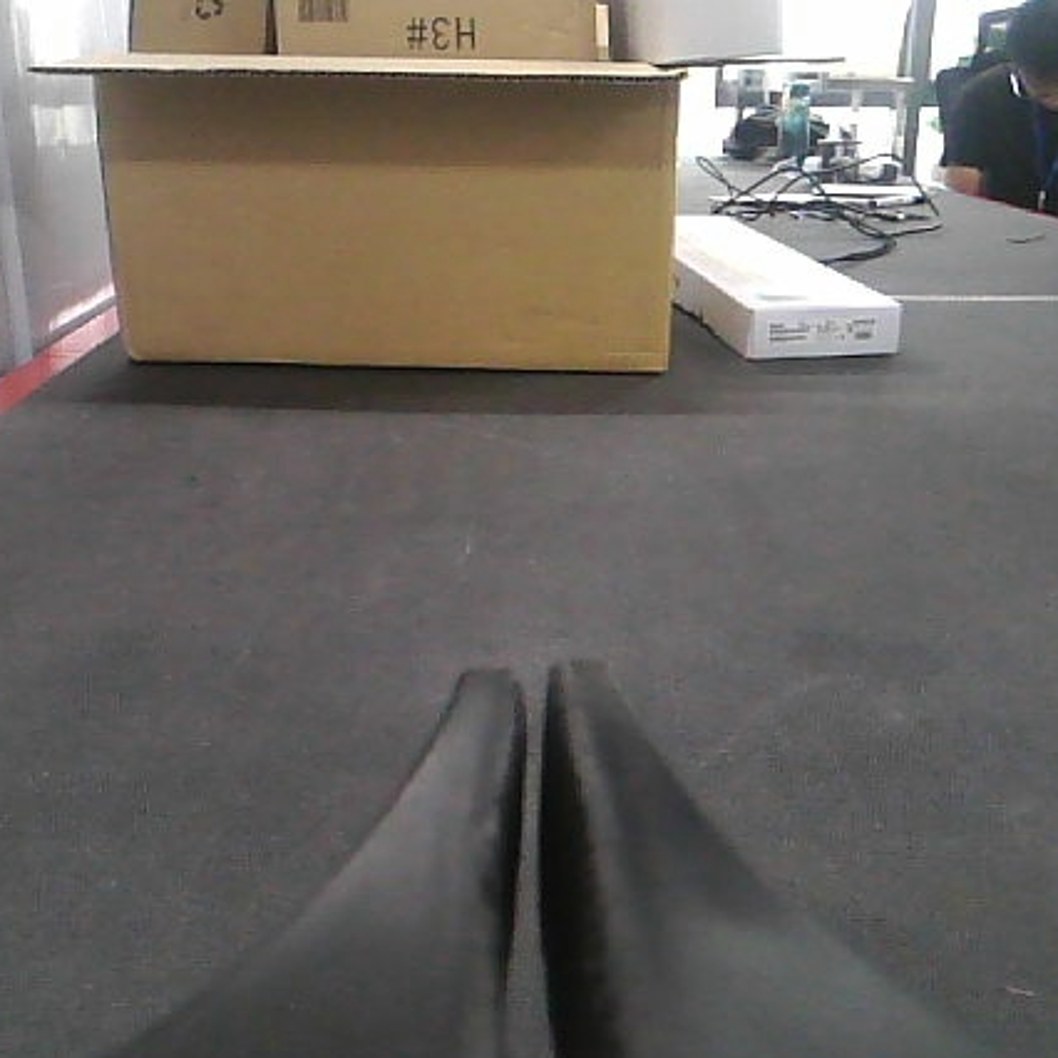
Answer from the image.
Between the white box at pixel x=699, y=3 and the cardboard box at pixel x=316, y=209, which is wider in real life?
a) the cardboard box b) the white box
a) the cardboard box
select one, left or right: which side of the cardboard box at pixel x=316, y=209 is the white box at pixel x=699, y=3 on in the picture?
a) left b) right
b) right
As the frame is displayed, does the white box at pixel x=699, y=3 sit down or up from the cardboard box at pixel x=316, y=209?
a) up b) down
a) up
